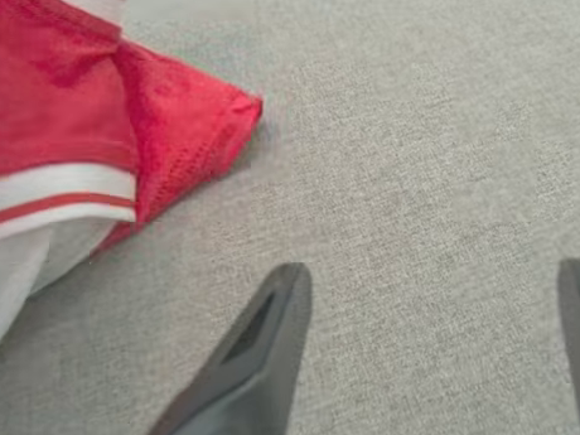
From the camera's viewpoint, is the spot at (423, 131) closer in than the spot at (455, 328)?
No.
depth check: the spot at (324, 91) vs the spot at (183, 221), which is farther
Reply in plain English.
The spot at (324, 91), by depth.
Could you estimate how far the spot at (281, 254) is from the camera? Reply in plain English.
I'd estimate 216 millimeters.
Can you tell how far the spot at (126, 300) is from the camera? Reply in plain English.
Estimated at 219 millimeters.
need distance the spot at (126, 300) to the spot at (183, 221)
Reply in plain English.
Best guess: 36 millimeters.
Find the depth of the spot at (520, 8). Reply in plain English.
Somewhere near 298 millimeters.
